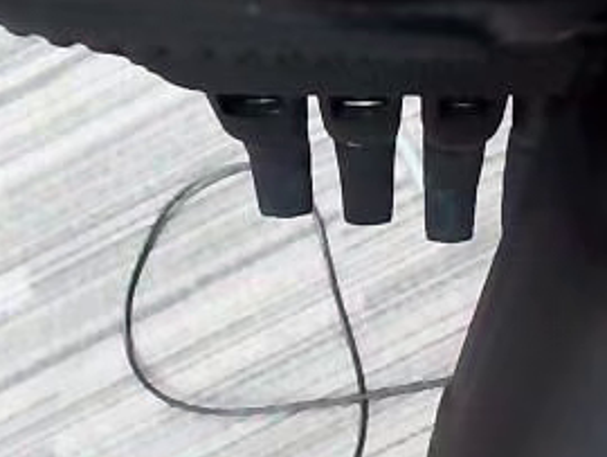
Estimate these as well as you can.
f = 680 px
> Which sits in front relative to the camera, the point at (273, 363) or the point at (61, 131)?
That would be the point at (273, 363).
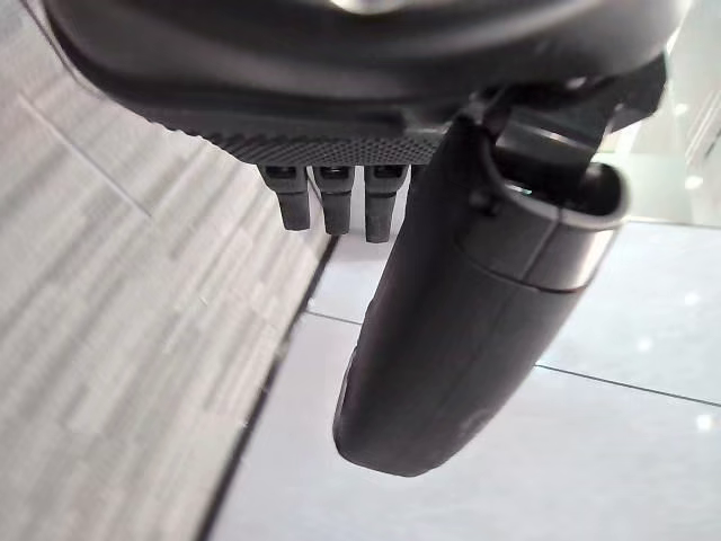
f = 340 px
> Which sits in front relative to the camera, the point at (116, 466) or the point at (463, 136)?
That would be the point at (463, 136).
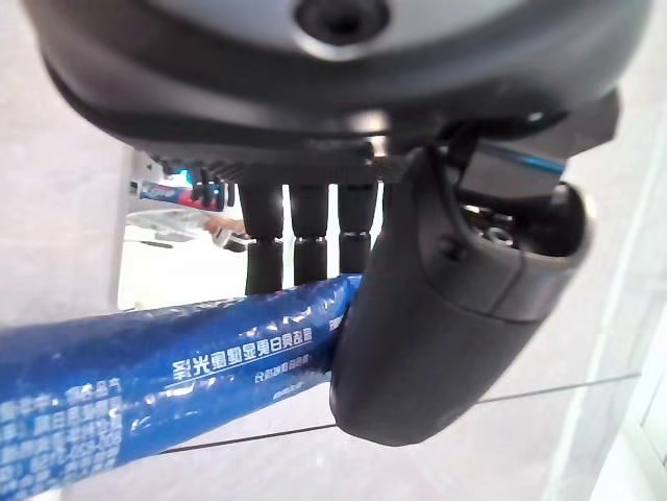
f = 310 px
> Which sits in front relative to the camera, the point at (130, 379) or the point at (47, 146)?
That would be the point at (130, 379).
